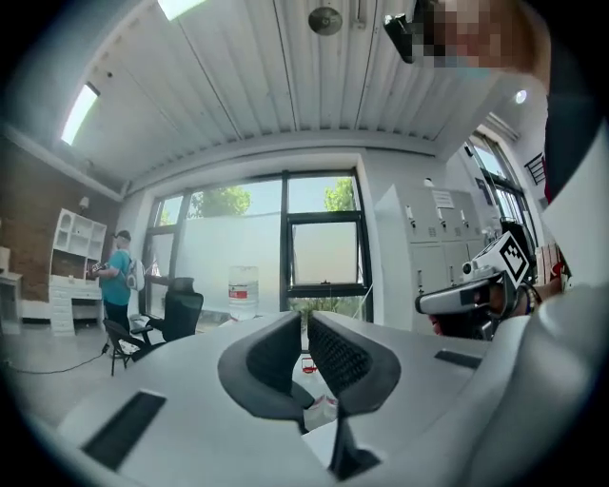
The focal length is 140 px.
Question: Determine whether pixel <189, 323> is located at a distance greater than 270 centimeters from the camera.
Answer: no

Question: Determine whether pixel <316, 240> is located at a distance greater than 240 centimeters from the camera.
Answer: no

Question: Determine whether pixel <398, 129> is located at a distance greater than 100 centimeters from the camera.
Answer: yes

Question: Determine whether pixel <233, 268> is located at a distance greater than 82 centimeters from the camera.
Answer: yes

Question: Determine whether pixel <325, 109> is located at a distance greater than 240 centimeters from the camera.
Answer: no

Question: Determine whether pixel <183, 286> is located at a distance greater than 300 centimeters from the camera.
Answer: no

